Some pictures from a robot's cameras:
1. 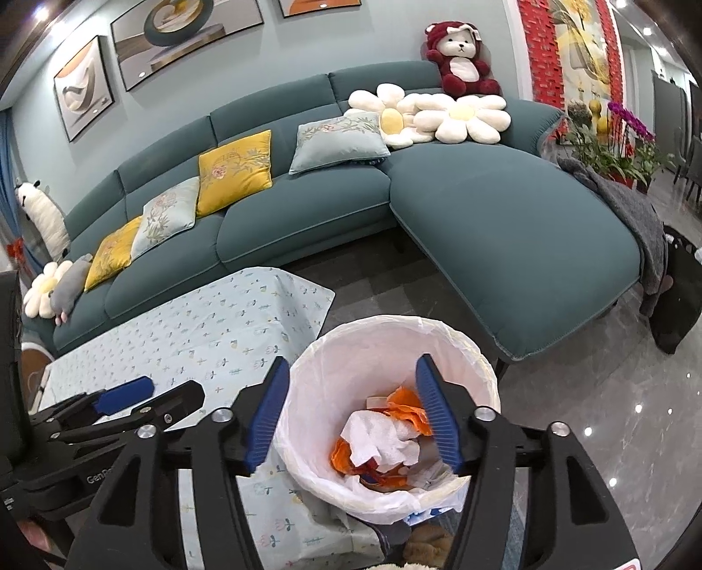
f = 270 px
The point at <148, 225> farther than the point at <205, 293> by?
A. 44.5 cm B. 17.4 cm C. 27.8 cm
A

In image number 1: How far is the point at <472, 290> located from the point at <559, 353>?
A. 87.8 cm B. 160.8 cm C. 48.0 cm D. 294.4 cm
C

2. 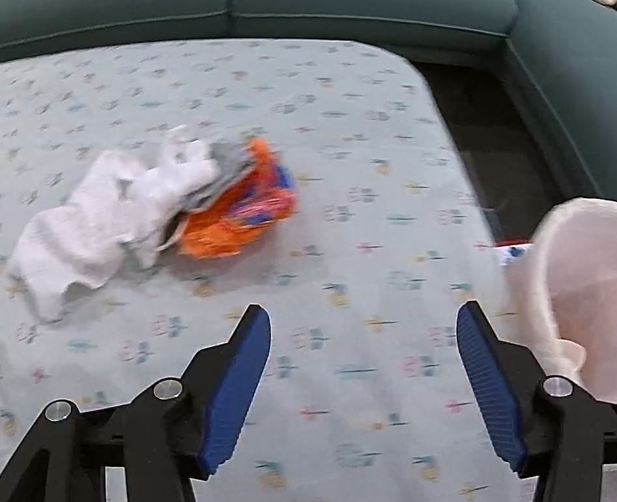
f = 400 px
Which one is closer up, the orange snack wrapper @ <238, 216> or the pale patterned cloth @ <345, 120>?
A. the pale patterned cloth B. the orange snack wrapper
B

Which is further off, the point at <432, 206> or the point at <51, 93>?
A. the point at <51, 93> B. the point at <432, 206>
A

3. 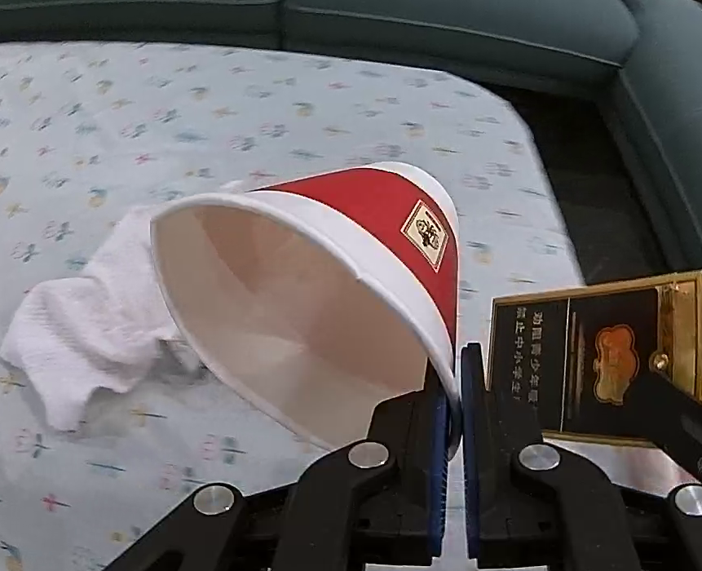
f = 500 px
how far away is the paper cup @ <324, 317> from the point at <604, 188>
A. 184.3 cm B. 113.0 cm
B

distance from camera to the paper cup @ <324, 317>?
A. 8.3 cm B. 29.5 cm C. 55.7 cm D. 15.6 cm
D

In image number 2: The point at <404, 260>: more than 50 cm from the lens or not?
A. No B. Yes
A

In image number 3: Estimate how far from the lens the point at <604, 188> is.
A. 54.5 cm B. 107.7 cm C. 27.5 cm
B

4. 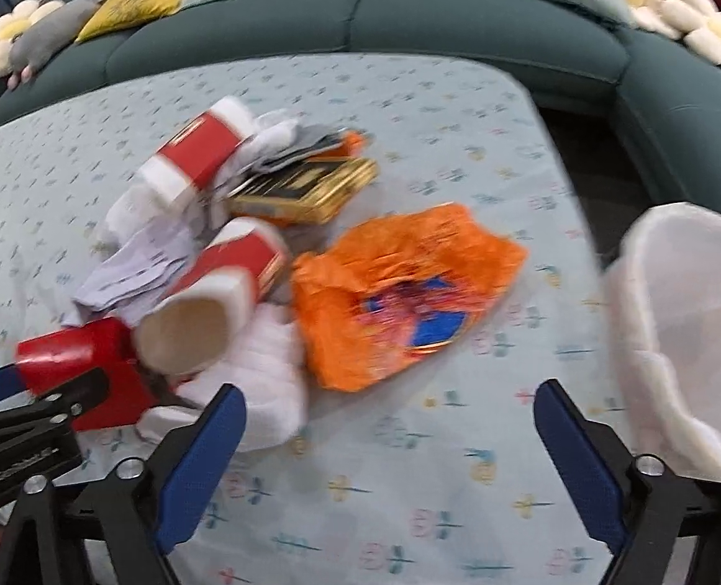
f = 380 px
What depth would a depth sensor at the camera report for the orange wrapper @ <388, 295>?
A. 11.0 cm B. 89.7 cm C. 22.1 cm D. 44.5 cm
C

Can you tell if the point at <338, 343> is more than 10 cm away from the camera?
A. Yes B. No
A

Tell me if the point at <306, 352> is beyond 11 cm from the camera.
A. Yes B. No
A

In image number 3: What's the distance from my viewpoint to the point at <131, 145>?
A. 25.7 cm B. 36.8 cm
B

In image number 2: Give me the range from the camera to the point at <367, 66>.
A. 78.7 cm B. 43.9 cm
B

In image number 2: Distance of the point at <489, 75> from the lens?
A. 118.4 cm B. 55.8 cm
A

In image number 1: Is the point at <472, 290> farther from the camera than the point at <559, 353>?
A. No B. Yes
A

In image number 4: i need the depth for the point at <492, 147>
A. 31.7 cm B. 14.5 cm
A

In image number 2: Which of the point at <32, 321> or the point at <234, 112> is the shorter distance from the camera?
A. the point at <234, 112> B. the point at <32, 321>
B

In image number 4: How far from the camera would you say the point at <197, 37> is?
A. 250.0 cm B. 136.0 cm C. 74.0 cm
C

